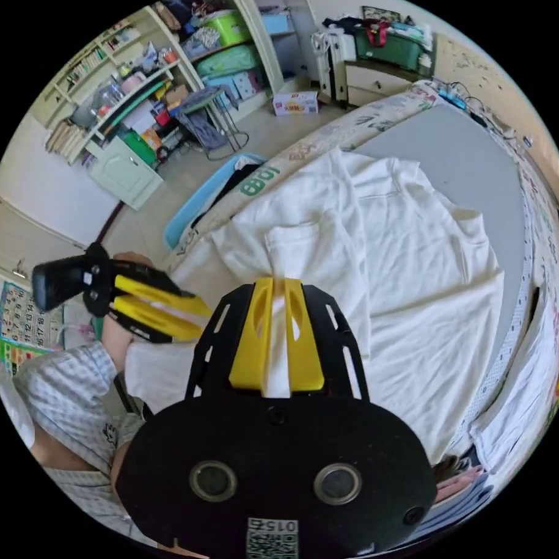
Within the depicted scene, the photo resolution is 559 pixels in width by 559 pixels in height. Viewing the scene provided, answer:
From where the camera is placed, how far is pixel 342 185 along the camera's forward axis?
311 millimetres

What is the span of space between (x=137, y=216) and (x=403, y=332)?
2566 mm

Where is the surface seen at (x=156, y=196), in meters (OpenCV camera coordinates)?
(-1.450, -0.988, 1.613)

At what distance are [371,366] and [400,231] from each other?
0.787 ft

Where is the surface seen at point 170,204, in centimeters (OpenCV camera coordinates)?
(-111.1, -76.1, 146.7)

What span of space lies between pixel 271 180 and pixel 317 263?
263 millimetres

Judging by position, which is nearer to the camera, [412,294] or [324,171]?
[412,294]

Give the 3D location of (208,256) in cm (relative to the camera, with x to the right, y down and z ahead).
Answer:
(-15.4, -5.0, 35.2)

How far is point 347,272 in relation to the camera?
27.0 centimetres

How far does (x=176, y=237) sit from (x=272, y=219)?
0.680 metres

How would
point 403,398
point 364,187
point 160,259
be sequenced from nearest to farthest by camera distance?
point 403,398 → point 364,187 → point 160,259

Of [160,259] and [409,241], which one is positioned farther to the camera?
[160,259]

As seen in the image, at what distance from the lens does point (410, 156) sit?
30.9 cm

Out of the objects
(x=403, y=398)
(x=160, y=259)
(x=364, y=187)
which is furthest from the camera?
(x=160, y=259)

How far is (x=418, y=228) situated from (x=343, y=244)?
158mm

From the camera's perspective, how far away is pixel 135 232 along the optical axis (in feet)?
5.128

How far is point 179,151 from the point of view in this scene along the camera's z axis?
1.778m

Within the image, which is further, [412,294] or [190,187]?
[190,187]

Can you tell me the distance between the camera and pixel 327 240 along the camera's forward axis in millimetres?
292

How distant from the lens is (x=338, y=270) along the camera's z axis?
0.274 m

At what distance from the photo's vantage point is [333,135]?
0.420 meters

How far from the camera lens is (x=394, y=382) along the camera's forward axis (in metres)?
0.203

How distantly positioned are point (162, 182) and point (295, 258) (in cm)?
234.3
